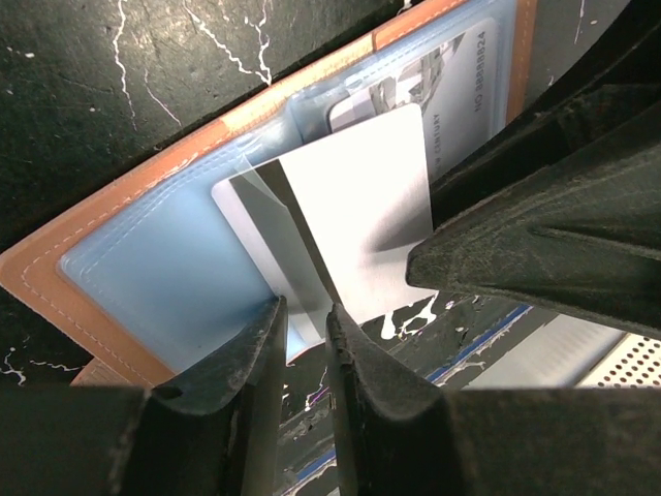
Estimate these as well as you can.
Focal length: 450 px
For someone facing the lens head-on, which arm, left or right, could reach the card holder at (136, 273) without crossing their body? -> right
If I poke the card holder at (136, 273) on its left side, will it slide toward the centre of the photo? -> yes
